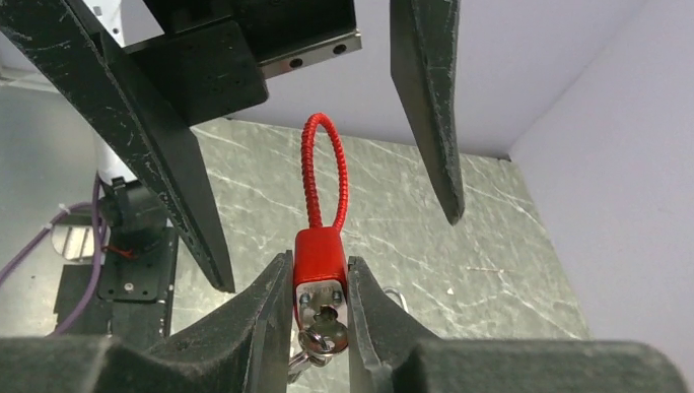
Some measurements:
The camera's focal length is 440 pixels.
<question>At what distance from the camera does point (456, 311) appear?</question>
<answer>714 millimeters.</answer>
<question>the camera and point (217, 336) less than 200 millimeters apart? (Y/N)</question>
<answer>Y.</answer>
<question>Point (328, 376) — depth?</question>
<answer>581 millimeters.</answer>
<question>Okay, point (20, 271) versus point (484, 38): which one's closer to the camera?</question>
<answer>Point (20, 271).</answer>
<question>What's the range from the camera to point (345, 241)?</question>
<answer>722 millimeters.</answer>
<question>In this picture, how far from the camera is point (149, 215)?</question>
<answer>510 millimeters.</answer>
